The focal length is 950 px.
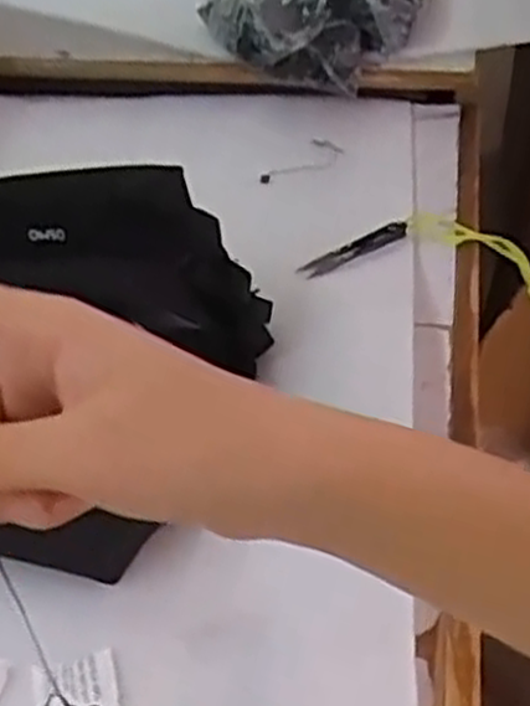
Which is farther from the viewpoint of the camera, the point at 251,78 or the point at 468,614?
the point at 251,78

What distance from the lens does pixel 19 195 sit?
0.61m

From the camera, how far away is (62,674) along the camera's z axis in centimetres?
48.6

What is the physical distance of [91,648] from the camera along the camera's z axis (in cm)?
49.4

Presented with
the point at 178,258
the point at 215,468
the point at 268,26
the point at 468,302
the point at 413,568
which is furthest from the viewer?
the point at 268,26

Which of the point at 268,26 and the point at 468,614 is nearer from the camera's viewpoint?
the point at 468,614

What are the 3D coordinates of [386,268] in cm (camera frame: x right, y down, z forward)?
(9.2, -6.3, 72.1)

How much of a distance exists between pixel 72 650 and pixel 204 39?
661mm

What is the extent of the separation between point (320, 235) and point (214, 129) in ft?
0.49

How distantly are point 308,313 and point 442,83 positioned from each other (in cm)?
34.7

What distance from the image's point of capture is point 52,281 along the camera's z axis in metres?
0.63

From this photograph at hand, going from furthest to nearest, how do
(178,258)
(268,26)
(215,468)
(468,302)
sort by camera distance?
(268,26)
(468,302)
(178,258)
(215,468)

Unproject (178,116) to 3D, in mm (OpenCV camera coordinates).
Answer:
(-82, -224, 929)

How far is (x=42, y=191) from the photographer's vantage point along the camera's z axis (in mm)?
613

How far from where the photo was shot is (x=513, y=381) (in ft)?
3.88

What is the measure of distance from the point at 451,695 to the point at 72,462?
0.992ft

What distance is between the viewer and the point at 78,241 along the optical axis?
61.8 centimetres

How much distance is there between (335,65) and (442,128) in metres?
0.12

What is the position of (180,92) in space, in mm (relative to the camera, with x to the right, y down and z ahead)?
(-81, -250, 947)

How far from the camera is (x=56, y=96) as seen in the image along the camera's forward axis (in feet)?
3.13

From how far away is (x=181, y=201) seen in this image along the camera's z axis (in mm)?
629

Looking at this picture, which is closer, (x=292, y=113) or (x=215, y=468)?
(x=215, y=468)

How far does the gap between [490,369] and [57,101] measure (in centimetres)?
59.2
